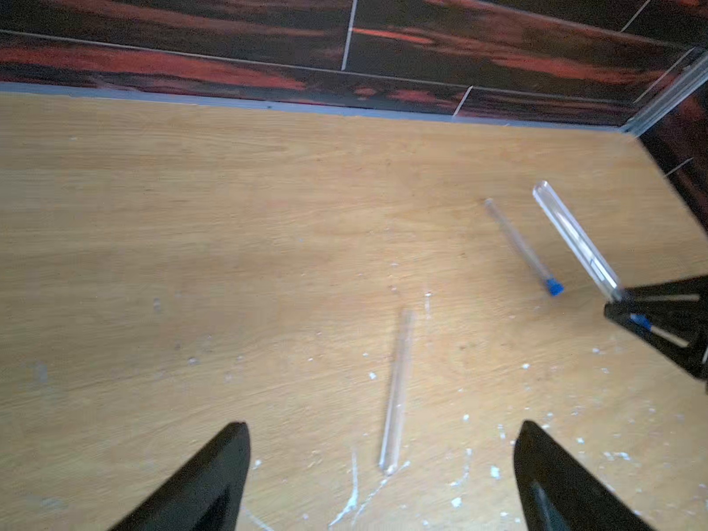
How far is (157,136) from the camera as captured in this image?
369 mm

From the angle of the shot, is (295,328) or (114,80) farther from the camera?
(114,80)

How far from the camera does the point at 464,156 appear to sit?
0.478m

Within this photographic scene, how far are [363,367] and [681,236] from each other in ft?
2.214

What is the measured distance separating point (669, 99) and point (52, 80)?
1040 millimetres

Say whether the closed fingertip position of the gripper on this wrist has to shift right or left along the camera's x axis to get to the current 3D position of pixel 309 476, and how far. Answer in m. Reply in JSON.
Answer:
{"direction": "left", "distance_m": 0.044}

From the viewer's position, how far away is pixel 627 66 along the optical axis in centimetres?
51.4

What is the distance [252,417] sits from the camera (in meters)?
0.264

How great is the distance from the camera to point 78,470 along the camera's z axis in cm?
23.0

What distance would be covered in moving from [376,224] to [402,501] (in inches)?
10.77

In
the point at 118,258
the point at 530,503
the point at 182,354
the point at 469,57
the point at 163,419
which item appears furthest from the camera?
the point at 469,57

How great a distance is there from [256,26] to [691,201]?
87.4 cm

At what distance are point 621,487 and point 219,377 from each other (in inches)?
17.03

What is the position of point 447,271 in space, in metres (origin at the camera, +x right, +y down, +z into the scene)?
(0.121, 0.007, 0.373)

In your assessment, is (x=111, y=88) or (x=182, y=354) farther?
(x=111, y=88)

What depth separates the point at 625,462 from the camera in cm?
31.2

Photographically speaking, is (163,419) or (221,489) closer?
(221,489)

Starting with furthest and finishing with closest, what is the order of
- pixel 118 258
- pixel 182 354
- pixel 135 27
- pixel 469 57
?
pixel 469 57 → pixel 135 27 → pixel 118 258 → pixel 182 354

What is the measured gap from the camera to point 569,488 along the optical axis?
0.210ft

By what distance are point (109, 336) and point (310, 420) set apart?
18.5 centimetres

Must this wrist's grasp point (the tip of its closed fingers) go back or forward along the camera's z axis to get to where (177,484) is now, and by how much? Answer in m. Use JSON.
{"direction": "back", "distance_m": 0.023}

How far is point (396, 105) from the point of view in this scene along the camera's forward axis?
0.480m

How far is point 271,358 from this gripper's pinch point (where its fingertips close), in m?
0.213

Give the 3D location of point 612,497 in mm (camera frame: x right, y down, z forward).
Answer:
(54, 45, 58)

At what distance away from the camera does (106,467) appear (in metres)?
0.234

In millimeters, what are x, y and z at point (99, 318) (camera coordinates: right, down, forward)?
(-218, 43, 275)

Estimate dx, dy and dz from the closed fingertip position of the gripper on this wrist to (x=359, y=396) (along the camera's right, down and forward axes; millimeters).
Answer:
(-1, 68, 193)
